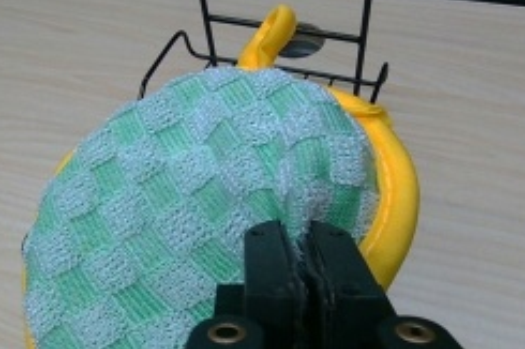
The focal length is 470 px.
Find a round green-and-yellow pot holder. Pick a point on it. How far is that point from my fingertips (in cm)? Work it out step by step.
Where the fingertips would meet: pixel (288, 258), depth ≈ 11.2 cm
Round green-and-yellow pot holder: pixel (208, 240), depth ≈ 11.2 cm
Forward = object depth − fingertip depth = 11.2 − 11.2 = 0.0 cm
Right of the fingertips ≈ -1.9 cm
Down from the fingertips ≈ -0.4 cm
Total distance = √(forward² + right² + down²) = √(0.0² + (-1.9)² + (-0.4)²) = 1.9 cm
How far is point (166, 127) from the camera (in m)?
0.137
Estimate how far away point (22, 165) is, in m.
0.343
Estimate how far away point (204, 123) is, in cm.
13.3
